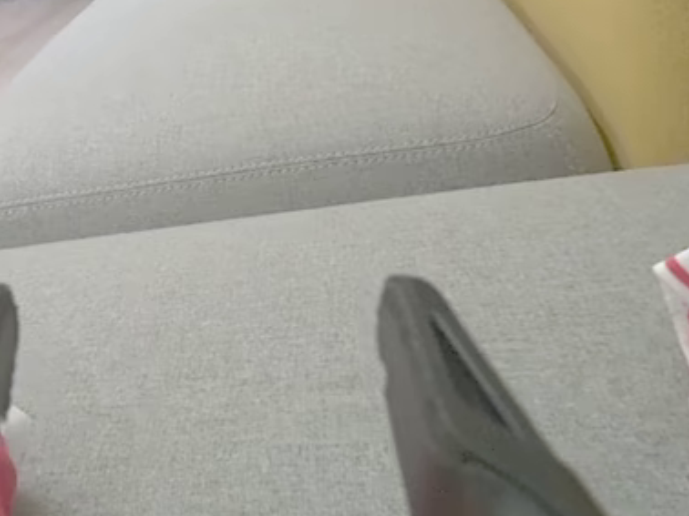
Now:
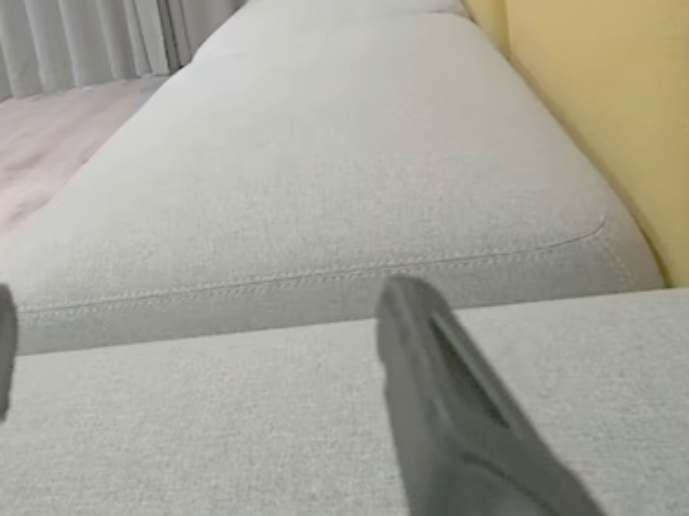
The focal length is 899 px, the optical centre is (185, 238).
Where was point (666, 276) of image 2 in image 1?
[614, 158]
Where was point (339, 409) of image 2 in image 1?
[276, 295]
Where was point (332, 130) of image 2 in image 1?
[281, 22]
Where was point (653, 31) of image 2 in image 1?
out of view
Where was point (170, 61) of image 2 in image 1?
out of view
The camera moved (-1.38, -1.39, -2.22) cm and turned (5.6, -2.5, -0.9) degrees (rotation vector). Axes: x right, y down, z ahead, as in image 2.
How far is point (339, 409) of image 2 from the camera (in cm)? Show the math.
Same point in image 1: (276, 295)
Lens distortion: small
With the camera's turn undone = (276, 295) rotated by (-5.6, 2.5, 0.9) degrees = (315, 386)
Shift in x = 315 − 339 = -24 px
Pixels from centre = 315 − 185 = 130 px
Depth = (focal length × move right − pixels from centre × move ahead) / shift = (899 × (-1.38) − 130 × (-2.22)) / (-24) = (-1240.62 − (-288.6)) / (-24) = -952.02 / (-24) = 39.7 cm
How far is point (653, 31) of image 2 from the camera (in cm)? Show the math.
Same point in image 1: out of view, so can't triangulate
Estimated depth ≈ 63.0 cm
